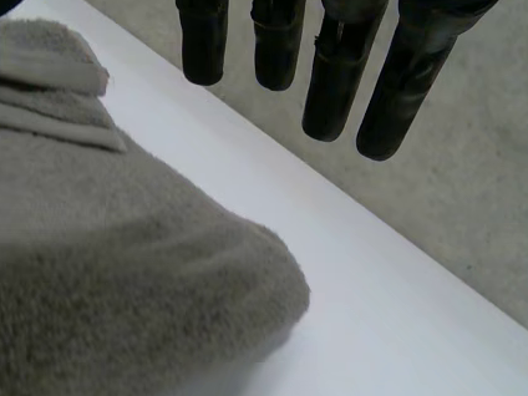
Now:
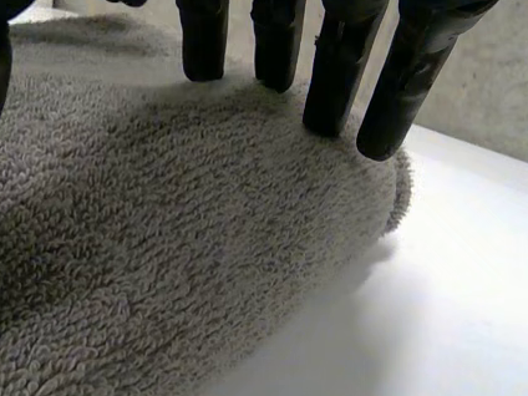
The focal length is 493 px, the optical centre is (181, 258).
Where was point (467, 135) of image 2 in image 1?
[295, 148]
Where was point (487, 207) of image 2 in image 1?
[276, 203]
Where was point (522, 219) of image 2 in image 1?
[297, 218]
